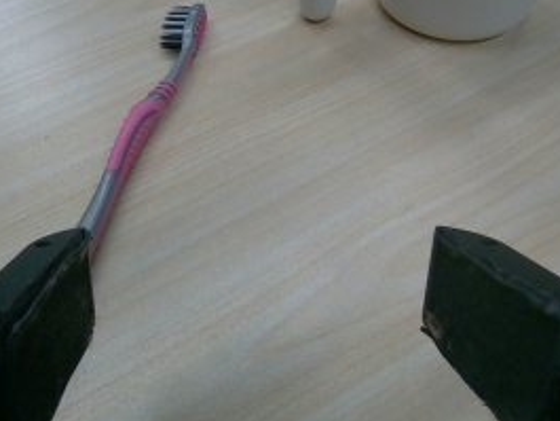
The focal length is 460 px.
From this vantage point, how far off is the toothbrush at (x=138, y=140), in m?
about 0.172m

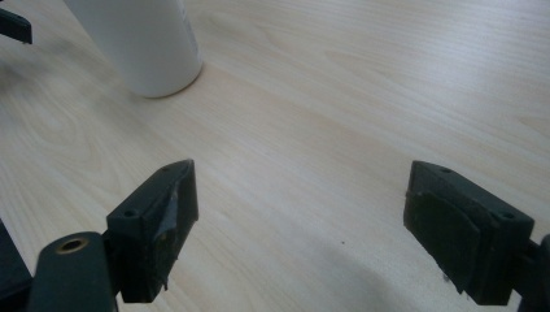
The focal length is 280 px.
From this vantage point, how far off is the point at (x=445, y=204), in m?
about 0.078m

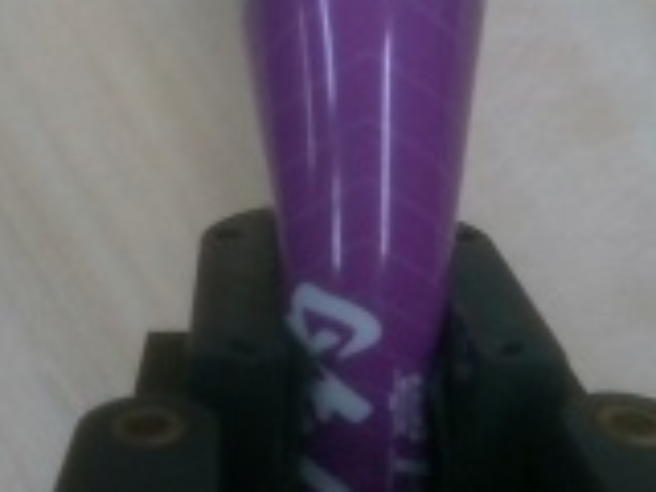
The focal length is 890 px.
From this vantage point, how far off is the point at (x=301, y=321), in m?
about 0.079m

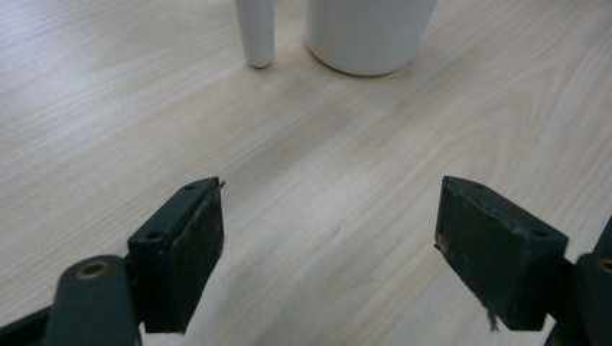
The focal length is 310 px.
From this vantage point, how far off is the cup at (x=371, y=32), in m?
about 0.160m

